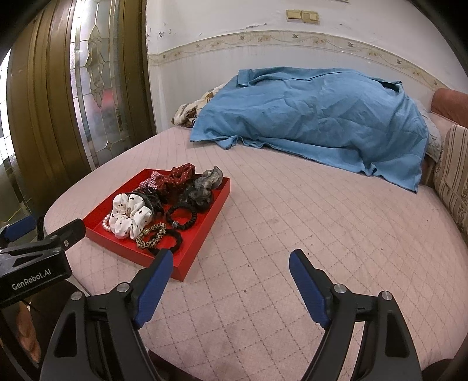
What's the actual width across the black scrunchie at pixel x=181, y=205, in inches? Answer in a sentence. From the image, the width of the black scrunchie at pixel x=181, y=205 is estimated at 2.0 in.
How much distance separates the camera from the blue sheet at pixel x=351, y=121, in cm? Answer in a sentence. The distance from the camera to the blue sheet at pixel x=351, y=121 is 47.1 cm.
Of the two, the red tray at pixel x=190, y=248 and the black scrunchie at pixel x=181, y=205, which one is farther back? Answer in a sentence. Of the red tray at pixel x=190, y=248 and the black scrunchie at pixel x=181, y=205, the more remote from the camera is the black scrunchie.
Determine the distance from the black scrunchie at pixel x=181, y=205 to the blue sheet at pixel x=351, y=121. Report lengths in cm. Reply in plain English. Straight-line distance, the black scrunchie at pixel x=181, y=205 to the blue sheet at pixel x=351, y=121: 60.3 cm.
